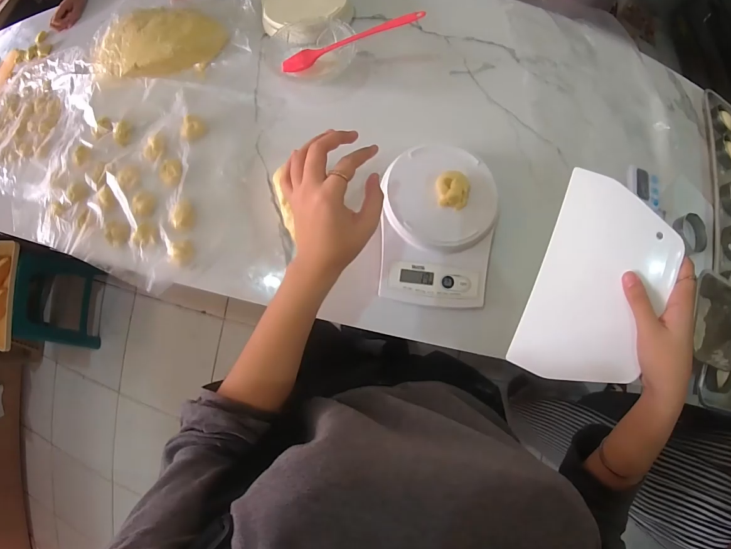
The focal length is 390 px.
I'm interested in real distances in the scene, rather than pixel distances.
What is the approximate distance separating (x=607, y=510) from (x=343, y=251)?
0.35m

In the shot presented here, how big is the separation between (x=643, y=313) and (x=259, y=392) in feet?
1.07

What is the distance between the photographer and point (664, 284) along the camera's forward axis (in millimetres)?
251

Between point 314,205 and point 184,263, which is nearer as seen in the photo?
point 314,205

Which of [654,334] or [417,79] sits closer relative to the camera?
[654,334]

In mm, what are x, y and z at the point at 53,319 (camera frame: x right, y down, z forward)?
(-1284, 165, 1197)

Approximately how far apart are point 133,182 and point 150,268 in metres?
0.13

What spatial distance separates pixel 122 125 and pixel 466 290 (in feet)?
1.75

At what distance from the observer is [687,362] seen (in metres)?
0.22

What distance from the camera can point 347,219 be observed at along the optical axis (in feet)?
1.08

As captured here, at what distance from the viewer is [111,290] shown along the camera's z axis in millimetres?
1237

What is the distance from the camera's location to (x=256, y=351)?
32.8cm

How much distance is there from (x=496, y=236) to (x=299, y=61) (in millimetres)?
344

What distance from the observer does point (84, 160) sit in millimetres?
449

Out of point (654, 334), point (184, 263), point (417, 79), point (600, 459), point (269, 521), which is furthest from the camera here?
point (417, 79)

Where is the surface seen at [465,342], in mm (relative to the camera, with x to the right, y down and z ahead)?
(112, 76, 420)

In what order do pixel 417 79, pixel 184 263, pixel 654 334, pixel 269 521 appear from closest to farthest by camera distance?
pixel 269 521
pixel 654 334
pixel 184 263
pixel 417 79

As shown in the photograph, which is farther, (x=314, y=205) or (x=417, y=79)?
(x=417, y=79)

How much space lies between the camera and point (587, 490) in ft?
0.89

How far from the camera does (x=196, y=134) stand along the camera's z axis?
0.46 m

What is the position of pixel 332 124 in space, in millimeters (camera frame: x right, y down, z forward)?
(-43, -195, 474)

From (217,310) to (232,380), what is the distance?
0.99m

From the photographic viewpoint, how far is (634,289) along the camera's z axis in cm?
25.8
